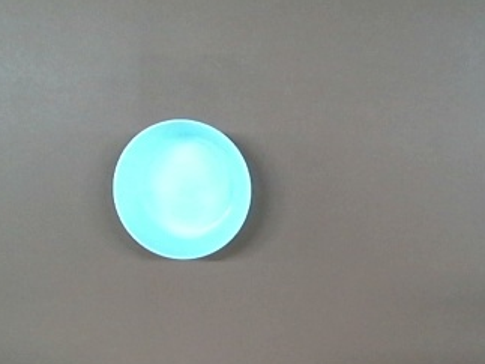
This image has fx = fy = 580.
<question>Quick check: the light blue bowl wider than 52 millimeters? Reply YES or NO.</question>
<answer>YES</answer>
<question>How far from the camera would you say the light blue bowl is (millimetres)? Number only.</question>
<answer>539</answer>
